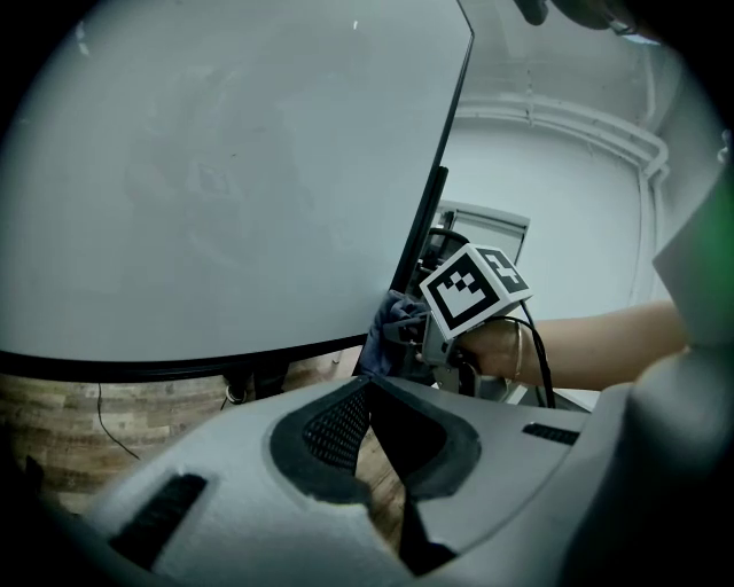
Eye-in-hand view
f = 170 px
i need the depth for the surface at (497, 180) 120 centimeters
Hey, which is nearer the camera, the surface at (395, 142) or the surface at (364, 149)? The surface at (364, 149)
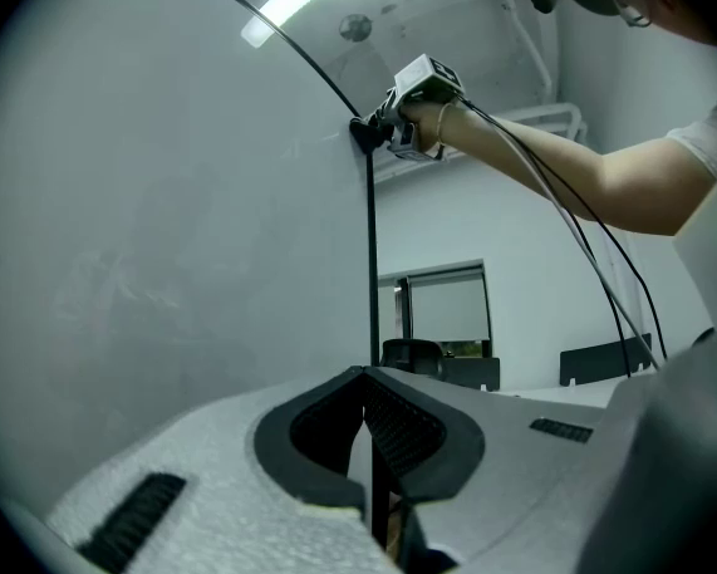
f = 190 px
i need the depth for the surface at (501, 290) 127 centimeters
Hey, which is nearer the camera, the surface at (471, 142) or the surface at (234, 230)? The surface at (234, 230)
